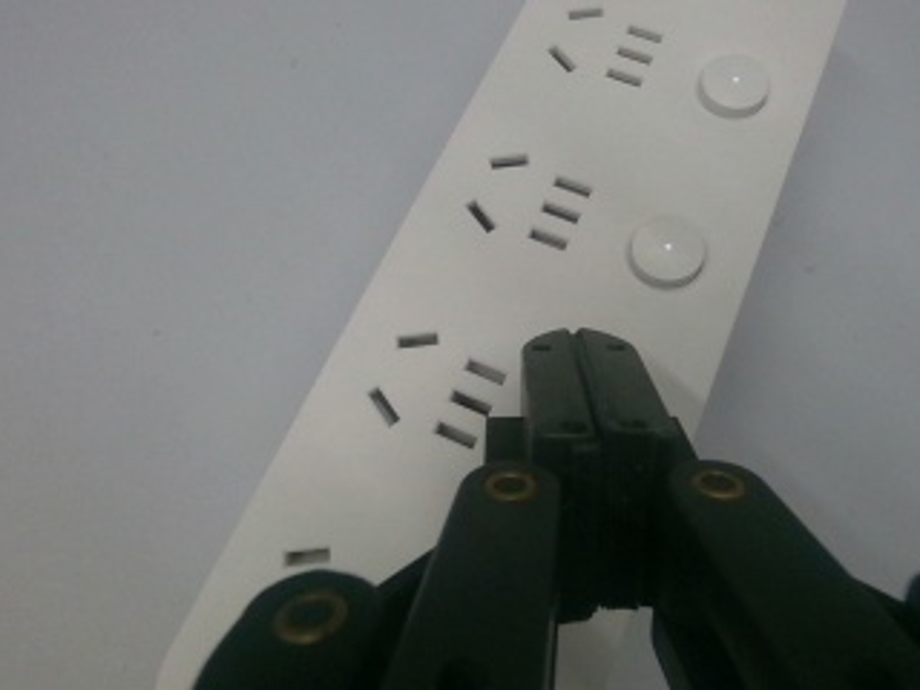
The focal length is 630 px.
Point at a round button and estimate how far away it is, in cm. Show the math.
Position in the image: (731, 93)
Endpoints: (700, 86), (769, 86)
Span in the image = 769 - 700 = 69 px
Real span ≈ 1.4 cm
Depth = focal length · real span / span in the image = 630 · 1.4 / 69 = 12.8 cm
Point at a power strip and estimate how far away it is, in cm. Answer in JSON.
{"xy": [587, 219], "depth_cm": 12.3}
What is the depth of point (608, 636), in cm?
8.3
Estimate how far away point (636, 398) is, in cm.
7.8
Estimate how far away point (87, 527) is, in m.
0.138
